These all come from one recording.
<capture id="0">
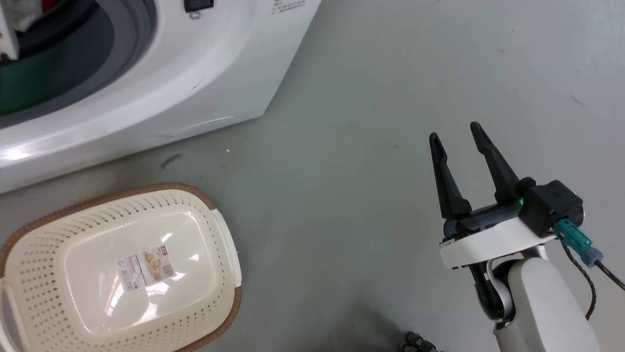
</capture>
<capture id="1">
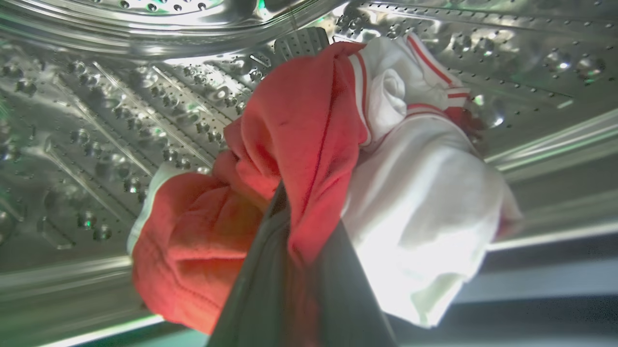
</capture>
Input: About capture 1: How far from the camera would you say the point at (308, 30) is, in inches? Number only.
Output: 12.2
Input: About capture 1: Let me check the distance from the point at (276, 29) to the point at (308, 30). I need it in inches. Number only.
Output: 1.7
